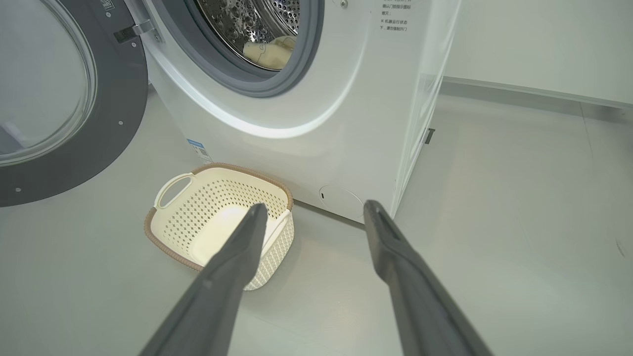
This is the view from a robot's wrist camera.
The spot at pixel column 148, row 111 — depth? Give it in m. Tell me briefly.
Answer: Close to 1.139m.
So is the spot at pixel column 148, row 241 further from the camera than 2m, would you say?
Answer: No.
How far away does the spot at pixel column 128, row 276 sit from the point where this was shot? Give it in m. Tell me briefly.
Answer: About 0.577m.
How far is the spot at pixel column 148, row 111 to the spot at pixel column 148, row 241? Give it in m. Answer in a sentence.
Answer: It comes to 0.777m.
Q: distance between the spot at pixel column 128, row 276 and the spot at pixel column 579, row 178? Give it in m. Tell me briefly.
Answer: Approximately 1.142m.
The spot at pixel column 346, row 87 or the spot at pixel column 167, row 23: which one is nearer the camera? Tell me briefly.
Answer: The spot at pixel column 346, row 87.
